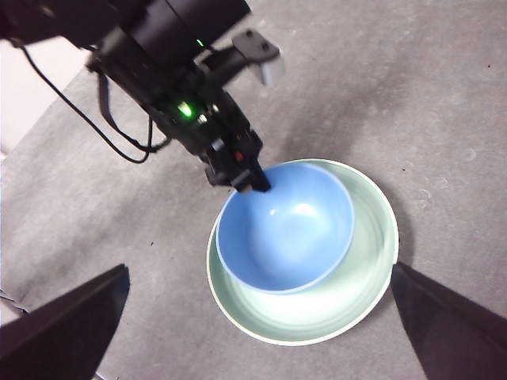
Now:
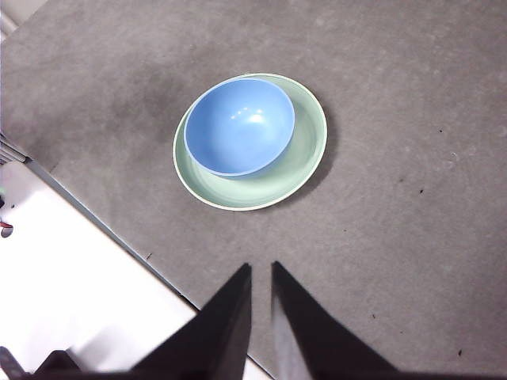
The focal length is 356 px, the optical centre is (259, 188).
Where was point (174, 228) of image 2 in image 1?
[140, 341]
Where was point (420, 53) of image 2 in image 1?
[364, 98]
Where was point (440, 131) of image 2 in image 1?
[404, 170]
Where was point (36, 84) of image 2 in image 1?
[11, 215]
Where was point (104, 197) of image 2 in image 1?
hidden
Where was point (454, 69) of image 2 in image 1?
[402, 104]
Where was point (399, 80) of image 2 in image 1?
[349, 128]
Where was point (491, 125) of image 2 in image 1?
[457, 150]
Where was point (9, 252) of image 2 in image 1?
out of view
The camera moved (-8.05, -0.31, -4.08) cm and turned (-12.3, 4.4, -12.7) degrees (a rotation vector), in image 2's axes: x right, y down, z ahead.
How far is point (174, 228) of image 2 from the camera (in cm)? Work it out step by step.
In image 1: (140, 341)
Lens distortion: small
Without the rotation = (140, 341) rotated by (12.3, -4.4, 12.7) degrees = (95, 229)
Parallax in x = 95 − 174 = -79 px
Pixels from centre = 95 − 259 = -164 px
Depth = (focal length × move right − pixels from centre × move ahead) ÷ parallax = (356 × (-8.05) − (-164) × (-4.08)) ÷ (-79) = (-2865.8 − 669.12) ÷ (-79) = -3534.92 ÷ (-79) = 44.7 cm
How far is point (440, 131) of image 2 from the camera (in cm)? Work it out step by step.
In image 1: (404, 170)
Lens distortion: small
Without the rotation = (404, 170) rotated by (12.3, -4.4, 12.7) degrees = (385, 123)
Parallax in x = 385 − 440 = -55 px
Pixels from centre = 385 − 259 = 126 px
Depth = (focal length × move right − pixels from centre × move ahead) ÷ parallax = (356 × (-8.05) − 126 × (-4.08)) ÷ (-55) = (-2865.8 − (-514.08)) ÷ (-55) = -2351.72 ÷ (-55) = 42.8 cm
